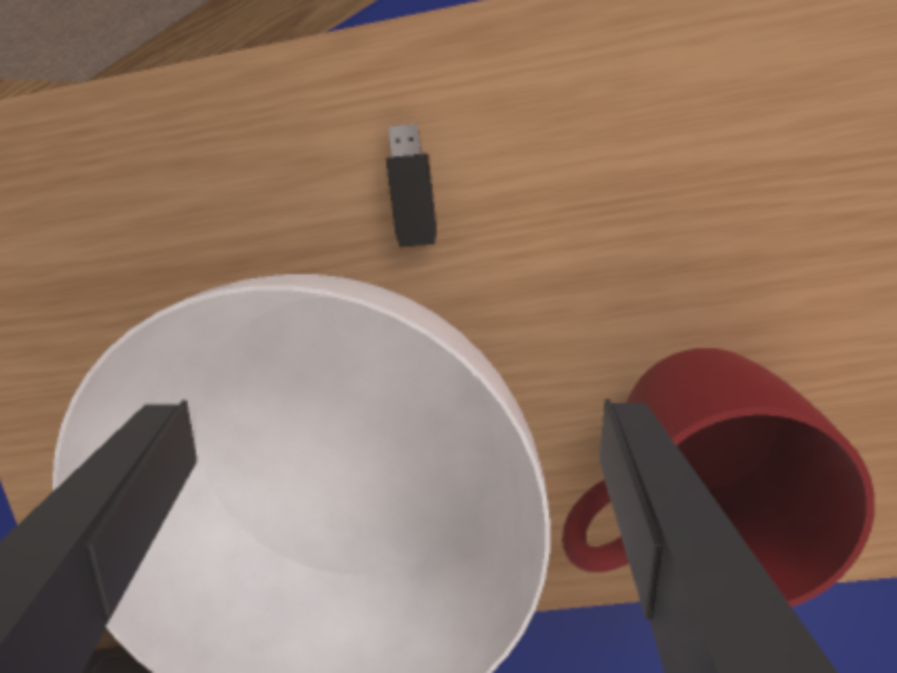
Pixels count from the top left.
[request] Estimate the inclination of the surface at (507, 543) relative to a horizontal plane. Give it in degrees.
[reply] 70
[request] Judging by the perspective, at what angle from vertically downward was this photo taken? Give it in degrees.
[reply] 18
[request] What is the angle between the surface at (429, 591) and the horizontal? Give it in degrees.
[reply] 65
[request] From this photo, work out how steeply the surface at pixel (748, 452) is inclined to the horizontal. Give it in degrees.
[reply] 0
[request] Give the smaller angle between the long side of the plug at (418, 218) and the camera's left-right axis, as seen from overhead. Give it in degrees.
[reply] 84
